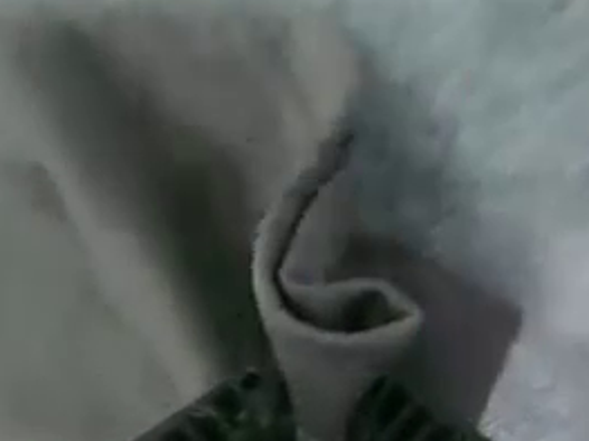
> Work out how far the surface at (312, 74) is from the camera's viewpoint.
around 18.8 cm
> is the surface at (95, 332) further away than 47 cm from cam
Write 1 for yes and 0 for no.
0
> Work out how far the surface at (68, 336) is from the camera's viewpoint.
around 20.0 cm
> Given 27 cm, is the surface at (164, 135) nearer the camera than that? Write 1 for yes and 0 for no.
1
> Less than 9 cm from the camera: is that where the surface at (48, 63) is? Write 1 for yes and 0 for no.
0
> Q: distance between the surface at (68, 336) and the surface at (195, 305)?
around 2.8 cm
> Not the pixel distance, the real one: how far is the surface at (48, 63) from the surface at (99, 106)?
around 1.1 cm
